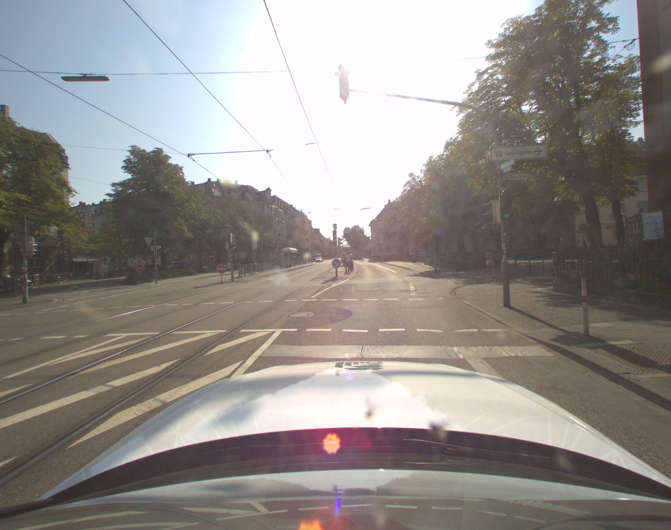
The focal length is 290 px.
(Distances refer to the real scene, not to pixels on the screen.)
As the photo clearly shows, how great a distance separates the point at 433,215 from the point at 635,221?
54.8 feet

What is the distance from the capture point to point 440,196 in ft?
86.8

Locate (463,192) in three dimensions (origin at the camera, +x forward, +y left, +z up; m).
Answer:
(23.37, -10.72, 5.99)

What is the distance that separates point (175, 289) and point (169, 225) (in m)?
15.4

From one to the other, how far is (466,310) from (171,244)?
35.2 meters

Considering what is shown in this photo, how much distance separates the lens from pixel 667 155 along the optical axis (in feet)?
32.7

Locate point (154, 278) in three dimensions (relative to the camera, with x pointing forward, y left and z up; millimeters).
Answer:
(24688, 14459, -1060)

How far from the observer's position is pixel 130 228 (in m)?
32.3

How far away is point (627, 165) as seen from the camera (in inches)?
763

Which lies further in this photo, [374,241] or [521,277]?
[374,241]

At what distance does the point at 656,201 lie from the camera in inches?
415

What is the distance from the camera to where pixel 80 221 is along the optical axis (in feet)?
101

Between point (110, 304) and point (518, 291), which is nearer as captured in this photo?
point (518, 291)

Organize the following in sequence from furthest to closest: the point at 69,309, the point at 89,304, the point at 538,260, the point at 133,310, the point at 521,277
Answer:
the point at 538,260 > the point at 521,277 > the point at 89,304 > the point at 69,309 > the point at 133,310

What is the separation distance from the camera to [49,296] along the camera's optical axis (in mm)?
18439

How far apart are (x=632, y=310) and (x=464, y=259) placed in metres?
21.8

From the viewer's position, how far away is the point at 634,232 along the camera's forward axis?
405 inches

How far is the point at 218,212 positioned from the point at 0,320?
30330mm

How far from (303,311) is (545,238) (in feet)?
168

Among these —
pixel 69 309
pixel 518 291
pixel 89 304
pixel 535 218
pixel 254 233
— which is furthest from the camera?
pixel 254 233

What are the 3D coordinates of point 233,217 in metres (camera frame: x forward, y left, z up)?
(49.72, 16.93, 7.93)

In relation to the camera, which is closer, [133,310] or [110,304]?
[133,310]

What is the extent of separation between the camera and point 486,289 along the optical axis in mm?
10750
